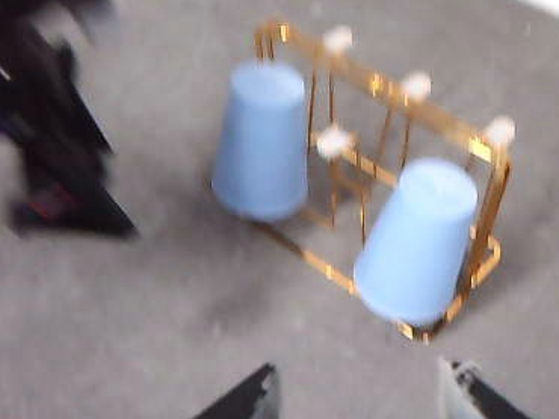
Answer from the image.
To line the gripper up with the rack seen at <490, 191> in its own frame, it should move 3.5 inches to the right and 2.8 inches down.
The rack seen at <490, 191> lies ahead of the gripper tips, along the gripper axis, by 14.7 inches.
